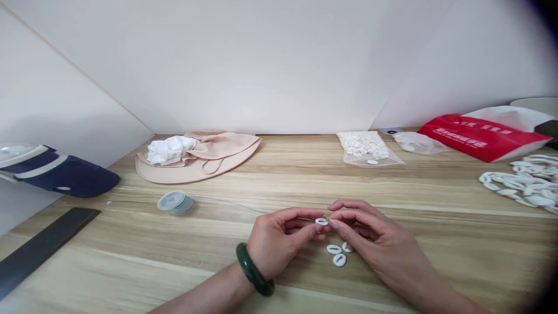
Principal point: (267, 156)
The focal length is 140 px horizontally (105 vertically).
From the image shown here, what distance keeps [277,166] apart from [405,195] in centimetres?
25.7

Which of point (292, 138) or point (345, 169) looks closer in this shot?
point (345, 169)

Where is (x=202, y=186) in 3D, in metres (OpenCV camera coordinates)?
(-0.155, 0.095, 0.327)

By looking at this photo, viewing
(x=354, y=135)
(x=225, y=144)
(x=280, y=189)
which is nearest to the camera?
(x=280, y=189)

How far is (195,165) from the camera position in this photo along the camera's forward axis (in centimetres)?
38.6

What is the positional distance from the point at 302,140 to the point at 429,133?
31.5 cm

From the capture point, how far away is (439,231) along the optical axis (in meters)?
0.202

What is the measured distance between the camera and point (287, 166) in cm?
34.3

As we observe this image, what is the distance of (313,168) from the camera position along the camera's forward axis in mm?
327

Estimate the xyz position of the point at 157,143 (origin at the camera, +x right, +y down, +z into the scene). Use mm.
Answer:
(-309, -51, 383)

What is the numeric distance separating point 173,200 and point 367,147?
0.464 m

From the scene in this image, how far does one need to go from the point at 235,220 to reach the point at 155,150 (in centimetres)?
34.6

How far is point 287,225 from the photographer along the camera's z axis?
20.2cm

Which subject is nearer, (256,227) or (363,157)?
(256,227)

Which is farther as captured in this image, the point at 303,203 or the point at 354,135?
the point at 354,135

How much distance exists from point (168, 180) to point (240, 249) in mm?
302

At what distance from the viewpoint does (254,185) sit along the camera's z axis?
31.0 cm

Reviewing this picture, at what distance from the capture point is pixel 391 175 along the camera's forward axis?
0.942ft

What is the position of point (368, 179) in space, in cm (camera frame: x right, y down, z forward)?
(21.2, 6.3, 28.7)

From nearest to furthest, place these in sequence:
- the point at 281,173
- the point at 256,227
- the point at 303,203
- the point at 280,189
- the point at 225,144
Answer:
the point at 256,227 → the point at 303,203 → the point at 280,189 → the point at 281,173 → the point at 225,144

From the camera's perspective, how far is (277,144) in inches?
16.74

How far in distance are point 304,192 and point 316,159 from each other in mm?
127

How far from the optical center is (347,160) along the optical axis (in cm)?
31.5
